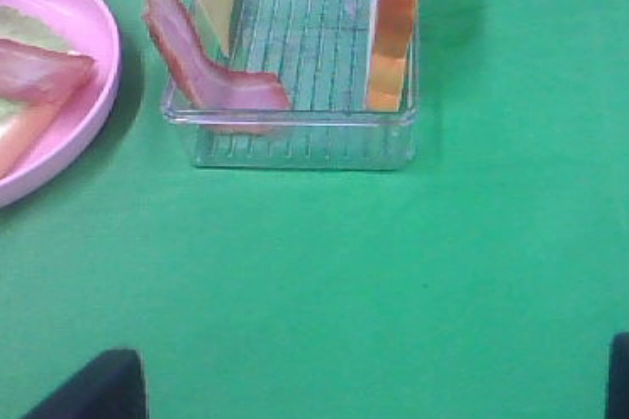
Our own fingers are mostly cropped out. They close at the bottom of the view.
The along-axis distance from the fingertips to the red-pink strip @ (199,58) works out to 0.372 meters.
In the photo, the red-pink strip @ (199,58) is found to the left of the gripper.
